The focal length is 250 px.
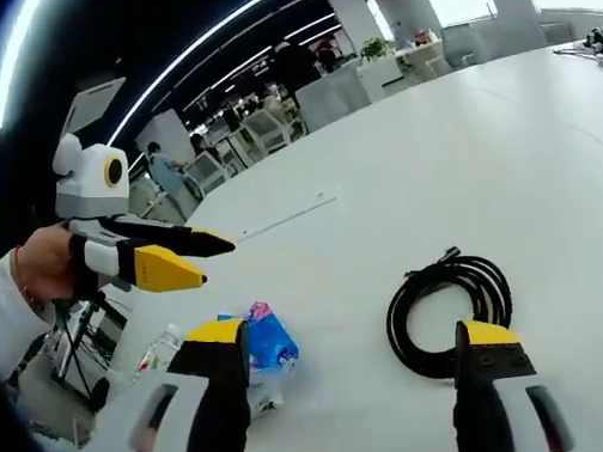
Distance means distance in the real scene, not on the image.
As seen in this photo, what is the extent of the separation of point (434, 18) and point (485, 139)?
4.47 metres

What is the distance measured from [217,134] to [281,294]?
3.73 metres

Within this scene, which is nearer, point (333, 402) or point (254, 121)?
point (333, 402)

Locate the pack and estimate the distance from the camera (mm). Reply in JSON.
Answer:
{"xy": [262, 344], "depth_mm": 245}

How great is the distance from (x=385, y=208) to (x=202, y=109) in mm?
3675

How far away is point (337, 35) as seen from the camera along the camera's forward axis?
4.50 metres

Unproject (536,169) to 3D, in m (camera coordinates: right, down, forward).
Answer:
(0.304, -0.071, 0.218)

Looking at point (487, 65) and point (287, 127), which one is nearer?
point (487, 65)

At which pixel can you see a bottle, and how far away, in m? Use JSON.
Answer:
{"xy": [157, 349], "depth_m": 0.263}

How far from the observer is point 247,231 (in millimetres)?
575

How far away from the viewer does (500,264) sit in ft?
0.60

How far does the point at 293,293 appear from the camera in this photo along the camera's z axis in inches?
12.95

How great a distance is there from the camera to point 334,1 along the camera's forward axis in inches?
151.46

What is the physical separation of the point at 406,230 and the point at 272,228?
287 mm

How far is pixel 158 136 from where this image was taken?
5.07m

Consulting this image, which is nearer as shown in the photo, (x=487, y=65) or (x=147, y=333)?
(x=147, y=333)

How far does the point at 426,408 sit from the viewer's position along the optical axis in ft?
0.45

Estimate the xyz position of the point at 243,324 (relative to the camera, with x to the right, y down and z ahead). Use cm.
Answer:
(-2.8, 4.5, 10.8)

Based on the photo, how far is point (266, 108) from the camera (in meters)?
2.58
